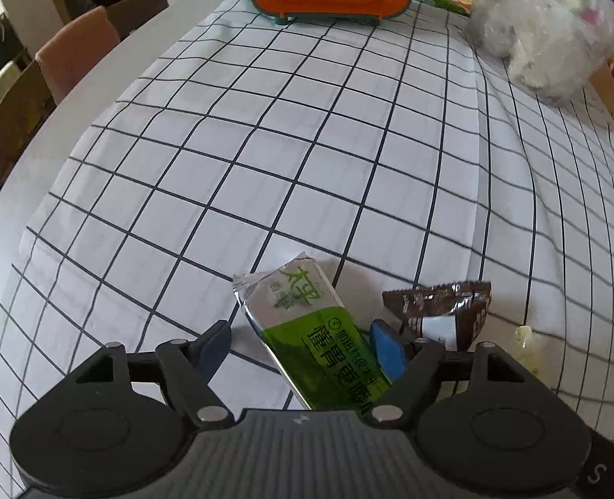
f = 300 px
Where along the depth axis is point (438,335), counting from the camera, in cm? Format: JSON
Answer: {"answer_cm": 13.1}
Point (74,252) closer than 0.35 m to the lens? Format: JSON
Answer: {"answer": true}
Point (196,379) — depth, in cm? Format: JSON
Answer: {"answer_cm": 7.3}
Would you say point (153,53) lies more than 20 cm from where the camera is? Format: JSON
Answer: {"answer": true}
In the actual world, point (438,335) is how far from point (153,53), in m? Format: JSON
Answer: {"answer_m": 0.388}
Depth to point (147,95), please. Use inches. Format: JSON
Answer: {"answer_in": 9.0}
